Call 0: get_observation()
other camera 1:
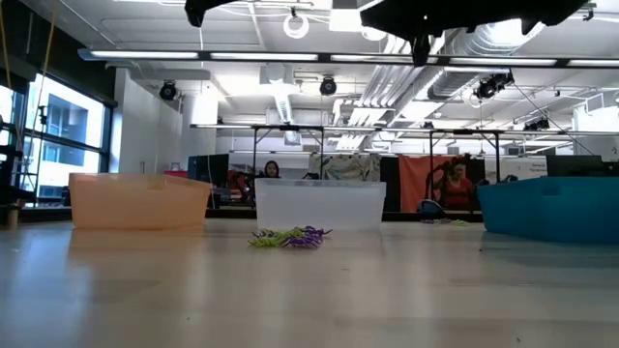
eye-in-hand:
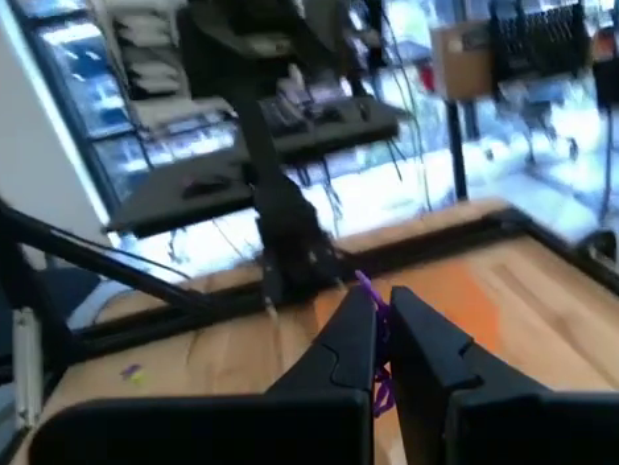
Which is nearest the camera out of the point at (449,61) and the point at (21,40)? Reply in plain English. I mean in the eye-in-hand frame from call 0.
The point at (449,61), I think.
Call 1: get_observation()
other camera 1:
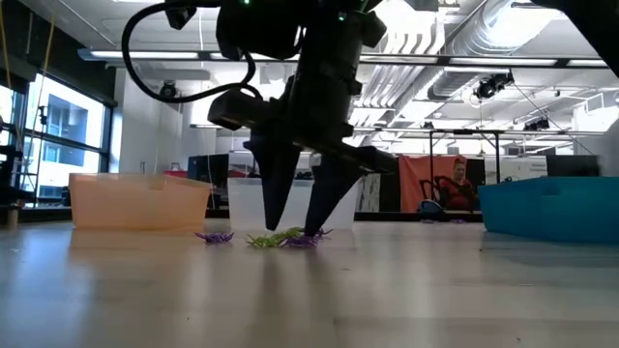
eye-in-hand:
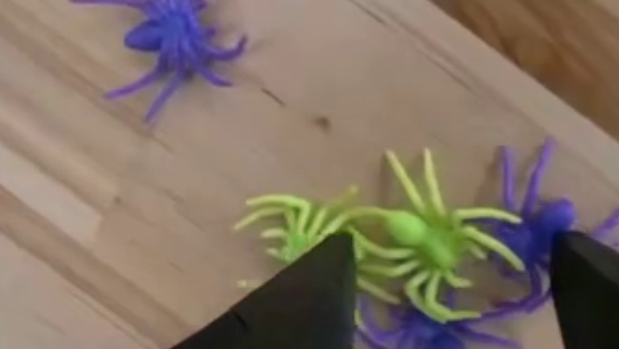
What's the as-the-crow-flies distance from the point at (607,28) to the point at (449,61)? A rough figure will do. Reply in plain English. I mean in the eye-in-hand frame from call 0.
Around 3 ft.
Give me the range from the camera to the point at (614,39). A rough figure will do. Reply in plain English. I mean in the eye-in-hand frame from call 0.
Approximately 7 ft.
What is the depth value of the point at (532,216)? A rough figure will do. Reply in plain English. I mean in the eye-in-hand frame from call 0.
It's roughly 2 ft from the lens.
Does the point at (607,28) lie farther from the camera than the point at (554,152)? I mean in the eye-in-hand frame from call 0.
no
